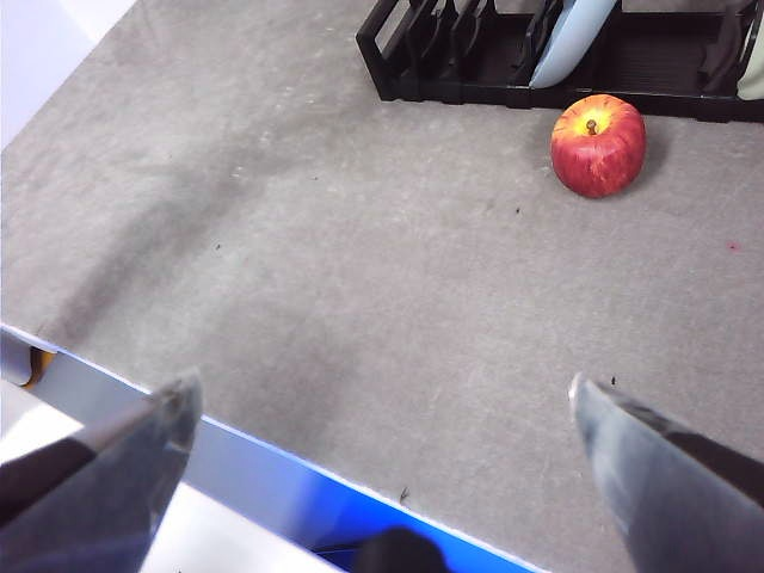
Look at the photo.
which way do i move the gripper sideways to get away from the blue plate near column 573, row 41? left
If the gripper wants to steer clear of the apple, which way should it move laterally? left
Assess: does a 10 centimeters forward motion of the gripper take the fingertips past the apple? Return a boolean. false
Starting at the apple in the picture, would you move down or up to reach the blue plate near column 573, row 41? up
